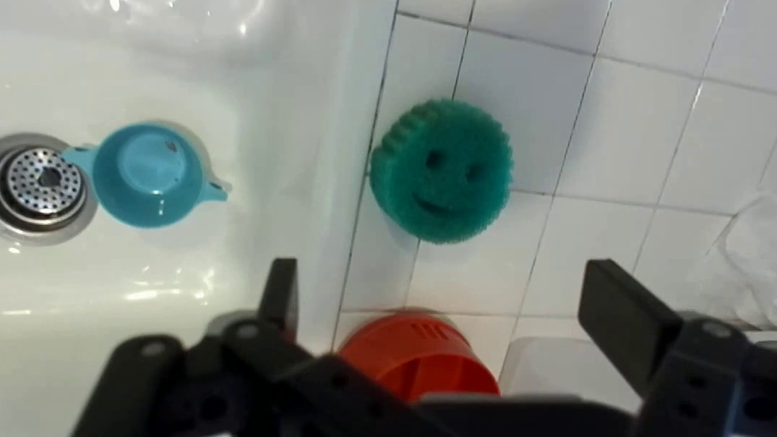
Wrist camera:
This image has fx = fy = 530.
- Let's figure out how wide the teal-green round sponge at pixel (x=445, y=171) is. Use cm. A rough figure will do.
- 10 cm.
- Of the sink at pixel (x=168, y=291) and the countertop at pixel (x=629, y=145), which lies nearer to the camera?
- The countertop.
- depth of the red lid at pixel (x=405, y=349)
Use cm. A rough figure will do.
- 37 cm.
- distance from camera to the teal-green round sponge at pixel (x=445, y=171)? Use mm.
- 355 mm.
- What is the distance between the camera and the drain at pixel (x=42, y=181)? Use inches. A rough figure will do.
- 20 in.
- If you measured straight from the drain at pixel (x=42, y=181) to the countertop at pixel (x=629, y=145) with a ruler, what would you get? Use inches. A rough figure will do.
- 21 in.
